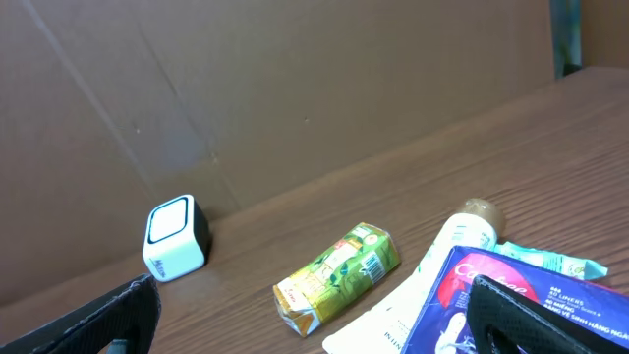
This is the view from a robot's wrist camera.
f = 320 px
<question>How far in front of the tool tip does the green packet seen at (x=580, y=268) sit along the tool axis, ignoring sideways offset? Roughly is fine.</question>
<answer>0.11 meters</answer>
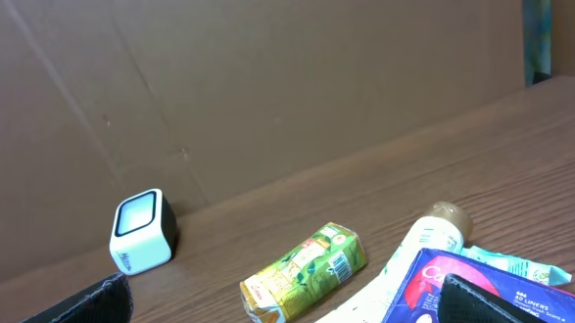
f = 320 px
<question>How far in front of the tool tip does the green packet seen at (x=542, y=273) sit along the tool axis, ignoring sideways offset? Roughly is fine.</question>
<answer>0.11 meters</answer>
